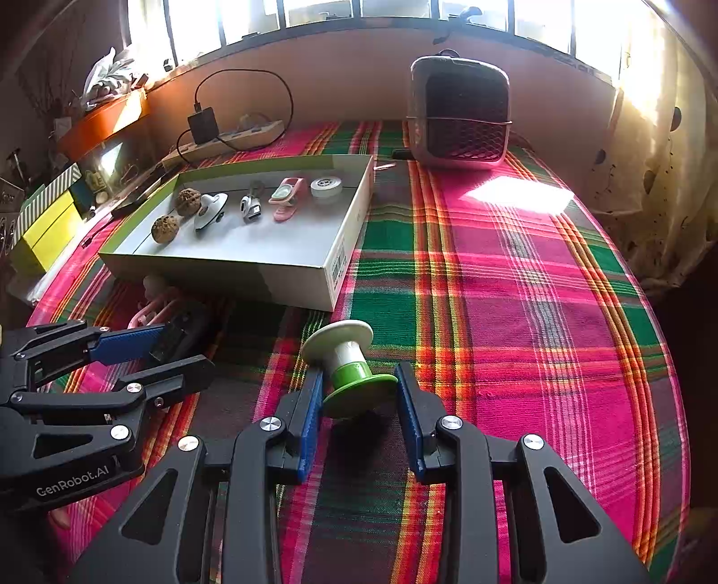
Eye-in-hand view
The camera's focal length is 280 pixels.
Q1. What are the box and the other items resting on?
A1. They are on a table covered with a colorful plaid cloth near a window.

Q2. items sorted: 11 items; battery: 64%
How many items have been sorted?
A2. 11 items

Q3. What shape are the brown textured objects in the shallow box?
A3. Round, like balls

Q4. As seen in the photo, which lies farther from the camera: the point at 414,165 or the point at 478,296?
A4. In terms of distance to the camera, between the point at 414,165 and the point at 478,296 the larger belongs to the point at 414,165.

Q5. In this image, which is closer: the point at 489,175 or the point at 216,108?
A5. Of the point at 489,175 and the point at 216,108, the one in front from the camera's view is the point at 489,175.

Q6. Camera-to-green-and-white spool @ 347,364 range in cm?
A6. The depth of the green-and-white spool @ 347,364 is 10.8 centimeters.

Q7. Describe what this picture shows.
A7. Black gripper jaws with blue pads hold a green-and-white spool-like object over a plaid-covered table, with a shallow box of small items and a boxy device behind it.

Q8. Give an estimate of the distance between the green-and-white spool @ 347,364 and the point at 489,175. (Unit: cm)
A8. distance from the green-and-white spool @ 347,364 to the point at 489,175 is roughly 28.3 centimeters

